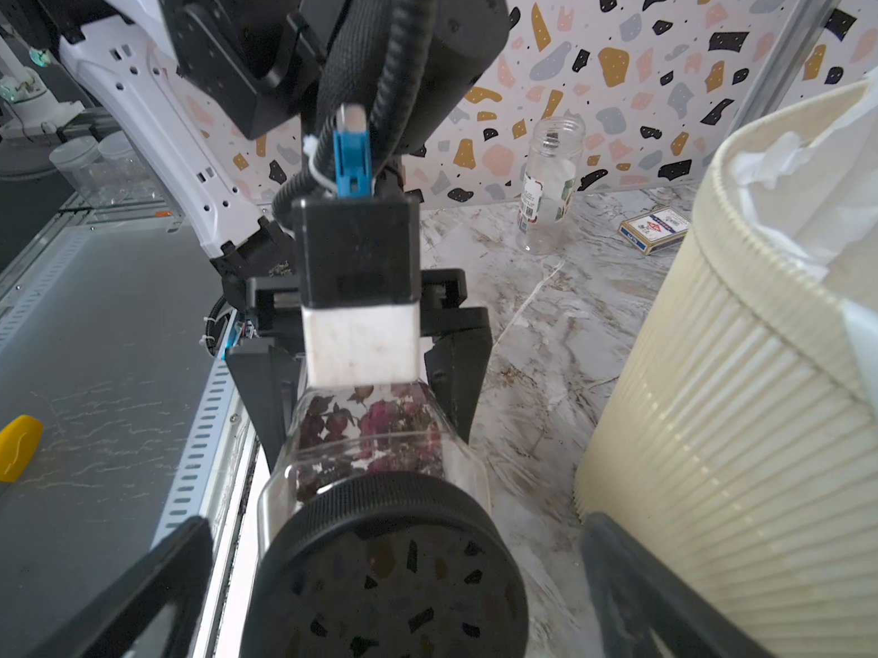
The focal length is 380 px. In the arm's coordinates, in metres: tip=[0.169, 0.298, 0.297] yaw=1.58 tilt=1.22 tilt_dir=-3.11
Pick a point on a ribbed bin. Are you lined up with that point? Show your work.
Ribbed bin: at (736, 463)
Going straight down, the gripper lands at: (421, 647)
Error right in the picture ≈ 0.138 m
Error up in the picture ≈ 0.040 m
Picture right, in the arm's axes = (cos(yaw), sin(yaw)) = (cos(1.58), sin(1.58)) = (-0.009, 1.000)
Picture up, in the arm's axes = (-sin(yaw), cos(yaw)) = (-1.000, -0.009)
Move = error right · picture right + error up · picture up = 0.138 · (-0.009, 1.000) + 0.040 · (-1.000, -0.009) = (-0.041, 0.138) m
New position = tip + move = (0.169, 0.298) + (-0.041, 0.138) = (0.128, 0.436) m
Length of the move = √((-0.041)² + 0.138²) = 0.144 m
Lined up (within 0.02 m)? 0.144 ≥ 0.02, so no
